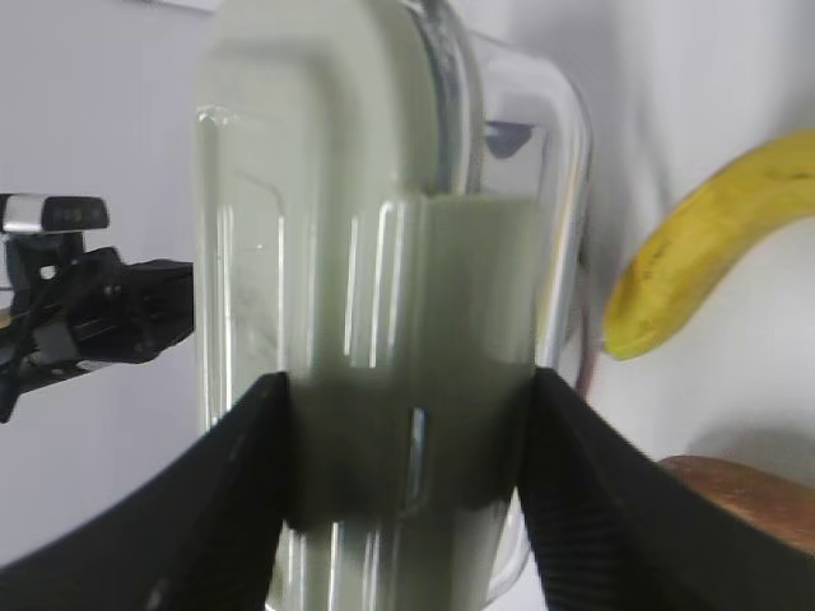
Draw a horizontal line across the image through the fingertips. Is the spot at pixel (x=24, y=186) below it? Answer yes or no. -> No.
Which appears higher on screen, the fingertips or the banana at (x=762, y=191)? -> In the shot, the banana at (x=762, y=191) appears higher than the fingertips.
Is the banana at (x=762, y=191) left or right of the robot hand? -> That's right.
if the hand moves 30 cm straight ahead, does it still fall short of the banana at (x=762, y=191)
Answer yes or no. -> no
